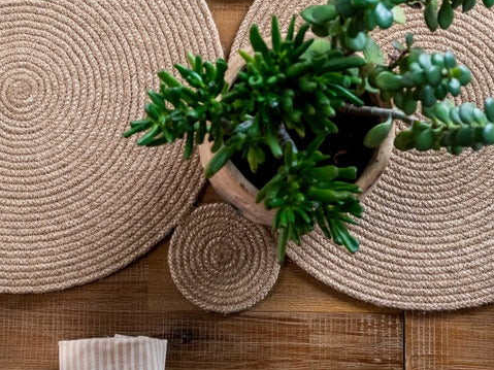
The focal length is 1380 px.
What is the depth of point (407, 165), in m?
0.970
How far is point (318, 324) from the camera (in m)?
0.975
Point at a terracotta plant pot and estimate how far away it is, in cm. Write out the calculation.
Position in the image: (249, 191)
Endpoints: (201, 165), (386, 165)
Size in the image = 386 - 201 = 185 px
True size ≈ 11.5 cm
Depth = focal length * true size / size in the image = 1380 * 11.5 / 185 = 85.8 cm
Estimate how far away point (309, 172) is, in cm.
79.5
